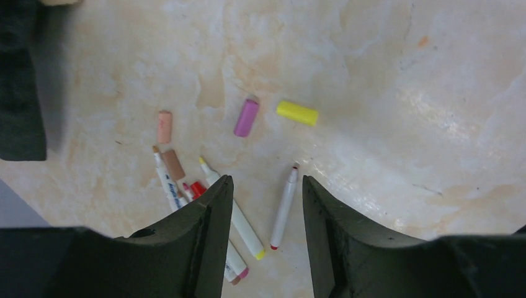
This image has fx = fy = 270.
the yellow cap seen at <291, 111> distance (gripper tips): 7.4 cm
claw tip to the white pen seen at <287, 195> distance: 8.5 cm
